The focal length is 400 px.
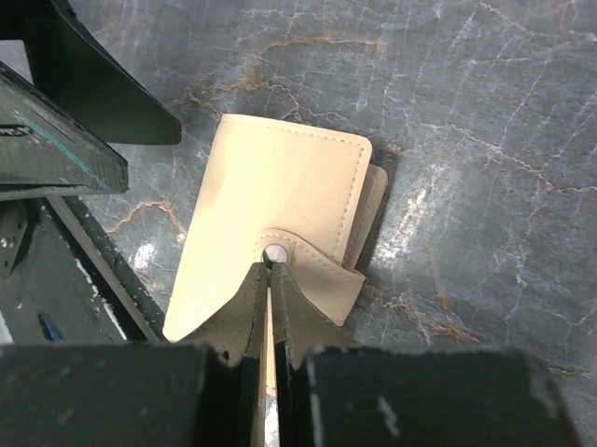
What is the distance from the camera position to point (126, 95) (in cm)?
20.2

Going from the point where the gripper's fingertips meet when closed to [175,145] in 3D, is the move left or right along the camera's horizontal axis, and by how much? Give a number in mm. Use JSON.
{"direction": "left", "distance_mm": 60}

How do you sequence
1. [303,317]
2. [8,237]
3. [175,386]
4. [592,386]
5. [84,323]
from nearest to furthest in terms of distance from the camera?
[175,386]
[303,317]
[592,386]
[84,323]
[8,237]

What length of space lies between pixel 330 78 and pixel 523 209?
92 mm

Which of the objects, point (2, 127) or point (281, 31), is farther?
point (281, 31)

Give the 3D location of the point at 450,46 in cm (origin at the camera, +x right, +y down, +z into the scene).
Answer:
(5.4, -6.4, 14.7)

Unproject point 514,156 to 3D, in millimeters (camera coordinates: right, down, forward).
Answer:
(69, -22, 134)

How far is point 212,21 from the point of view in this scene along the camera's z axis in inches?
8.56

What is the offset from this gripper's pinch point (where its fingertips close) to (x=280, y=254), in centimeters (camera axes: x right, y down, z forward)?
(0.3, -0.6, 0.4)

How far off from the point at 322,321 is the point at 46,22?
0.20 metres

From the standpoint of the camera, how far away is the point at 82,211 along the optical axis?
0.29 m

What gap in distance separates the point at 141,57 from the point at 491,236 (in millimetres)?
230

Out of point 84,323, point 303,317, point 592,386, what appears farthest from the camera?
point 84,323

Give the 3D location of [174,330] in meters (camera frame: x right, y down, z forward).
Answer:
(-0.056, 0.049, 0.179)

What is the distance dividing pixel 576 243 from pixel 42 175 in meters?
0.18

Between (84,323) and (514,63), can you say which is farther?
(84,323)

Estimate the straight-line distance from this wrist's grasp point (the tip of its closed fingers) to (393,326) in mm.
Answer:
50

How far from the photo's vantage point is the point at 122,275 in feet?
0.84

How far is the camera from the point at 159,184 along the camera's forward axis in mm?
235

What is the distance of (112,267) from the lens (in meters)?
0.27

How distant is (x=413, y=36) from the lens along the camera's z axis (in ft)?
0.51

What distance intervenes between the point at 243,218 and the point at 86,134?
0.215ft

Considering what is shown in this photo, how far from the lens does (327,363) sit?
0.03 m

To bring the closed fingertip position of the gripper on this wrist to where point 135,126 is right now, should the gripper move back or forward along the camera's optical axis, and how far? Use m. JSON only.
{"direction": "forward", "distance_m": 0.060}

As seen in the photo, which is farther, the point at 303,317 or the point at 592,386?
the point at 592,386

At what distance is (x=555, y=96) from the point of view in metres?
0.13

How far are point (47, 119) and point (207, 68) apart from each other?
105 mm
